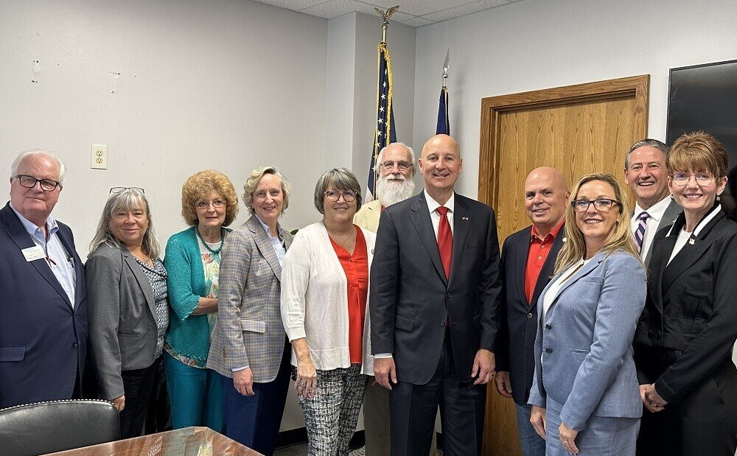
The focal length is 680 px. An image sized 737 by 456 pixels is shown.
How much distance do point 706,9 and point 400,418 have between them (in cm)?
248

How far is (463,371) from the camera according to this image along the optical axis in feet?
9.13

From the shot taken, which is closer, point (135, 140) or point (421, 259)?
point (421, 259)

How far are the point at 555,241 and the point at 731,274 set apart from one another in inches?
26.4

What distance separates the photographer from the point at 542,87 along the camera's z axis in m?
4.10

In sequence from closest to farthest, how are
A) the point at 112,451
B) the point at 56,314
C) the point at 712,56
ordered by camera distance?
the point at 112,451 → the point at 56,314 → the point at 712,56

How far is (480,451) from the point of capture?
284cm

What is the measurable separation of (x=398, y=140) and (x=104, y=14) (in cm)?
207

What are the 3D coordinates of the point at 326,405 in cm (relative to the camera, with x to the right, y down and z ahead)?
(-18, 75, 284)

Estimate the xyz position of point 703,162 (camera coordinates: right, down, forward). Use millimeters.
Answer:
(1160, -227, 2346)

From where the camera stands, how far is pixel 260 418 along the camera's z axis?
3.02 m

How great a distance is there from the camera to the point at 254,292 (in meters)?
2.98

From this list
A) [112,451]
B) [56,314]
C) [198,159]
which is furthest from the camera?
[198,159]

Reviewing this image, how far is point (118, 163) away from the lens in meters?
3.81

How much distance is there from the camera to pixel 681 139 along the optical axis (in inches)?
97.2

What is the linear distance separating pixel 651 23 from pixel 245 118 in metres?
2.42

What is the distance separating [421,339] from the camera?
2779 mm

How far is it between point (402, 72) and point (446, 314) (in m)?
2.50

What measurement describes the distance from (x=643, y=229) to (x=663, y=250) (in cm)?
38

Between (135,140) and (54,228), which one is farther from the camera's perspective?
(135,140)

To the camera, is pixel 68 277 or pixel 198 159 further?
pixel 198 159

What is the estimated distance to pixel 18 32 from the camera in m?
3.47

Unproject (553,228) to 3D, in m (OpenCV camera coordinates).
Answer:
(0.77, 0.00, 2.83)
